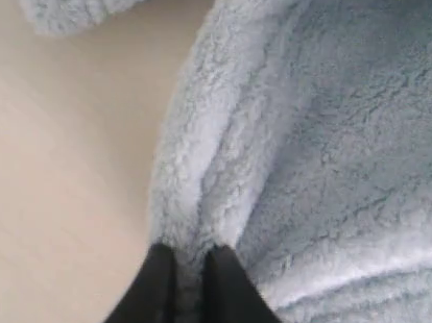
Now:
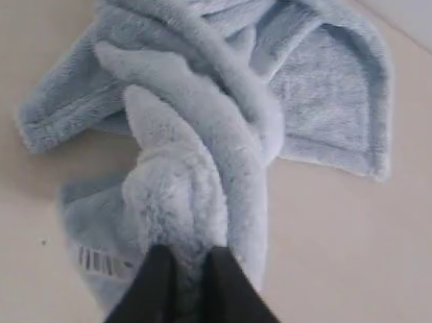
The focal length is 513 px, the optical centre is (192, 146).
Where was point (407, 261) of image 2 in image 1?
out of view
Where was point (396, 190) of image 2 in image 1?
out of view
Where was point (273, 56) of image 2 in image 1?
out of view
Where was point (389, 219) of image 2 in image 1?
out of view
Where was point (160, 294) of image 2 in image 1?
on the gripper
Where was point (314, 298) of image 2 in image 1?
out of view
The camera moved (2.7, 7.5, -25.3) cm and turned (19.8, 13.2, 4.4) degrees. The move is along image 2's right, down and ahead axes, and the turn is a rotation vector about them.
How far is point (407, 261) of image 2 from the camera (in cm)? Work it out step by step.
In image 1: out of view, so can't triangulate
Depth ≈ 42.9 cm
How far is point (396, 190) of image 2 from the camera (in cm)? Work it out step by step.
In image 1: out of view, so can't triangulate
Depth ≈ 44.6 cm
